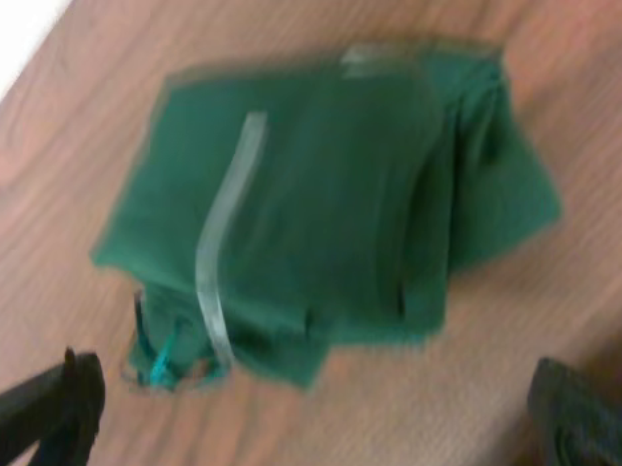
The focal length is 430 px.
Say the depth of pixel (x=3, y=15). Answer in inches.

12.6 inches

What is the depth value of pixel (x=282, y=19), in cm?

24.0 centimetres

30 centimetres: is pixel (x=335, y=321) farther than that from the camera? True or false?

false

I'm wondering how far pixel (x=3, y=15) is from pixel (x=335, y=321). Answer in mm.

348 millimetres

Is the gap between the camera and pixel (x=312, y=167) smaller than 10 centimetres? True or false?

false

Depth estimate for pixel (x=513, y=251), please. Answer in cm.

17.6 centimetres

